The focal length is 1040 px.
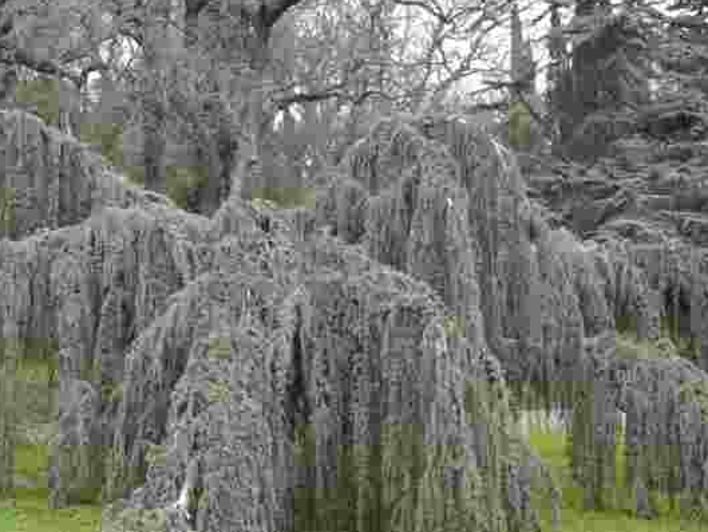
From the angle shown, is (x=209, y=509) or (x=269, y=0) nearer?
(x=209, y=509)

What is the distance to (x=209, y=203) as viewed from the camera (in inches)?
627

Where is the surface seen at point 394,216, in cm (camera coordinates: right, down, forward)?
(24, -30, 622)

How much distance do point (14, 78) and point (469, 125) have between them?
11176mm

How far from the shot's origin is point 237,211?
6193mm

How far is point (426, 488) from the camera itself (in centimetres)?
455

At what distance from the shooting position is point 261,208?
6233 mm

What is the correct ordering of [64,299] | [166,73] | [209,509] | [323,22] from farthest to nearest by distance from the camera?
[323,22]
[166,73]
[64,299]
[209,509]

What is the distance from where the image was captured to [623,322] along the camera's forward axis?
7228 millimetres

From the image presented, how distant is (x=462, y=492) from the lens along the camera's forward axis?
4483 mm

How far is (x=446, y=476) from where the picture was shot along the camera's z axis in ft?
14.8

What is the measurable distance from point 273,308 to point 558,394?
2160mm

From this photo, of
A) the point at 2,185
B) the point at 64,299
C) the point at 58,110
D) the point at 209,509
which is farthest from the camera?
the point at 58,110

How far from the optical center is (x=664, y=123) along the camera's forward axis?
18.0 m

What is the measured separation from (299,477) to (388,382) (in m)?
0.83

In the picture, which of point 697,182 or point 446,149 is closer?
point 446,149

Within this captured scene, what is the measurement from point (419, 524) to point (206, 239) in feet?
8.55

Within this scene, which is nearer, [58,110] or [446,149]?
[446,149]

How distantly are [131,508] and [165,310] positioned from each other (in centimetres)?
157

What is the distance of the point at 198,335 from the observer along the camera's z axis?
5.23m

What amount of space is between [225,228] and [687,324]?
11.2ft

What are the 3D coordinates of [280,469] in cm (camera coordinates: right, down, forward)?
(-36, 100, 507)

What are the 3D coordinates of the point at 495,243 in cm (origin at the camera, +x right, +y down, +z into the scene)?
(88, -14, 644)
